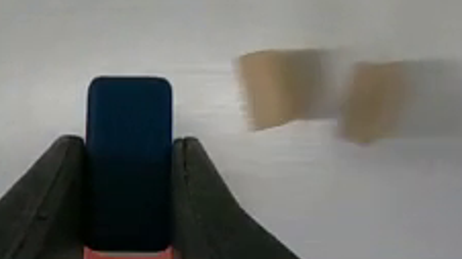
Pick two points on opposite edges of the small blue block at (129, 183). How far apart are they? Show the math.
Physical size ~ 3.0 cm
Edges: (129, 78), (129, 251)
Size in pixels = 251 - 78 = 173 px
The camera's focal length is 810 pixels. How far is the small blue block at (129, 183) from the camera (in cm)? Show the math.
Distance from the camera = focal length * physical size / size in pixels = 810 * 3.0 / 173 = 14.0 cm
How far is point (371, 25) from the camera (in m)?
0.351
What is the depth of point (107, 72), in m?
0.394
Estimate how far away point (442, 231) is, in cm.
33.7
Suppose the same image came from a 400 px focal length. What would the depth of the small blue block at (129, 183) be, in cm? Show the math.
Distance from the camera = focal length * physical size / size in pixels = 400 * 3.0 / 173 = 6.9 cm
